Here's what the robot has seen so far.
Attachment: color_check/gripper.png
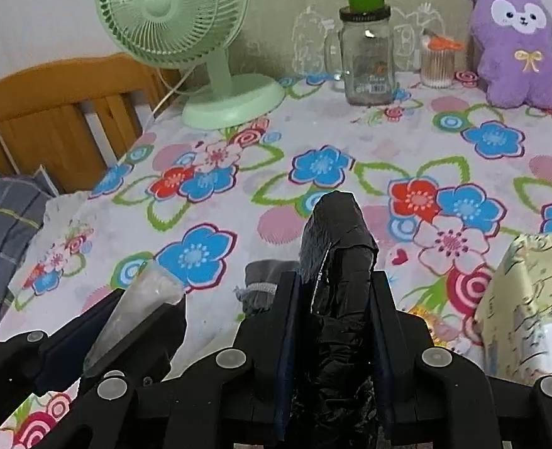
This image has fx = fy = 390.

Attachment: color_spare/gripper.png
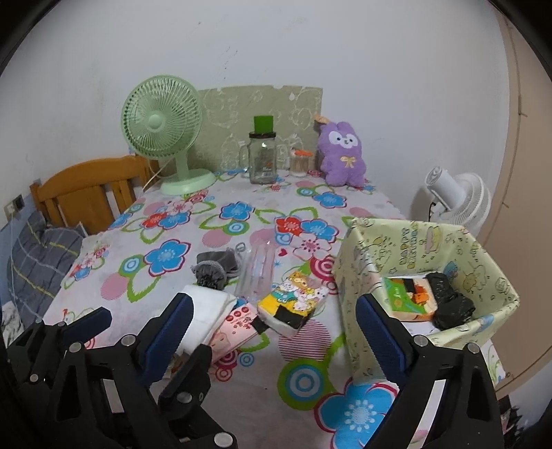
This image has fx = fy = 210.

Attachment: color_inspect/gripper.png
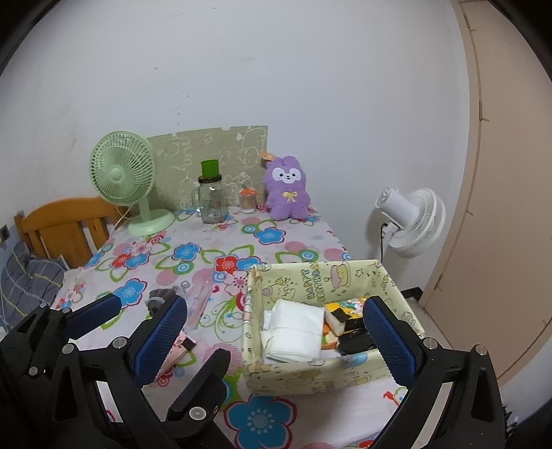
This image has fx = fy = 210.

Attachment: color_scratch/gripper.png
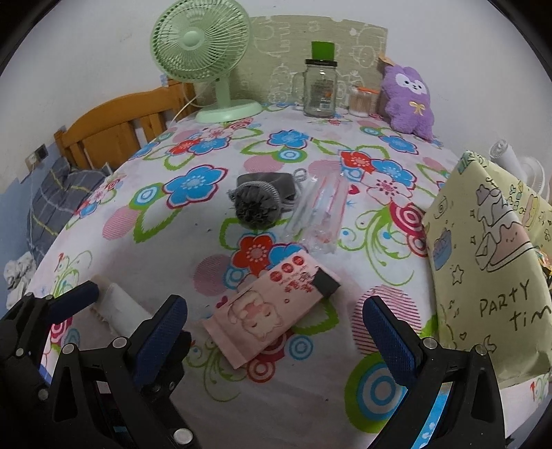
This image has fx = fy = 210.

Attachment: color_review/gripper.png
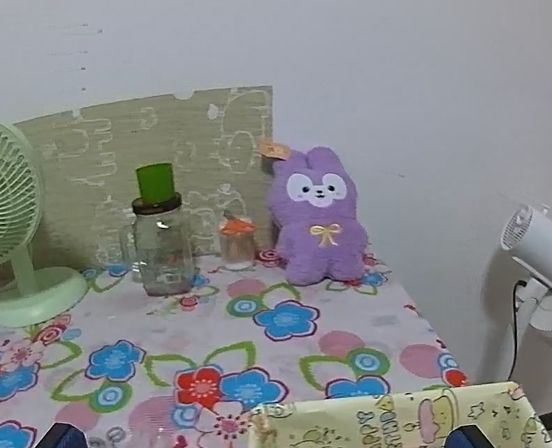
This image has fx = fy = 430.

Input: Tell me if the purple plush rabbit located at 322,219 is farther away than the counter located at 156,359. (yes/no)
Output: Yes
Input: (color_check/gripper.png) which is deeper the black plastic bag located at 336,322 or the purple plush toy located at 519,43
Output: The purple plush toy
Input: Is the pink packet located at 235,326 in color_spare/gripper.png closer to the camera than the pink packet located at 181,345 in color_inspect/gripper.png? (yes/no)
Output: Yes
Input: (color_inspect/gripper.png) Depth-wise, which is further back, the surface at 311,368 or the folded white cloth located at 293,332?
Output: The folded white cloth located at 293,332
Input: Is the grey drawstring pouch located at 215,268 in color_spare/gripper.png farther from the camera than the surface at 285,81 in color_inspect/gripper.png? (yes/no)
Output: No
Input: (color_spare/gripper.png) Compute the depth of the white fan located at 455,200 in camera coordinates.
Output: Around 53.8cm
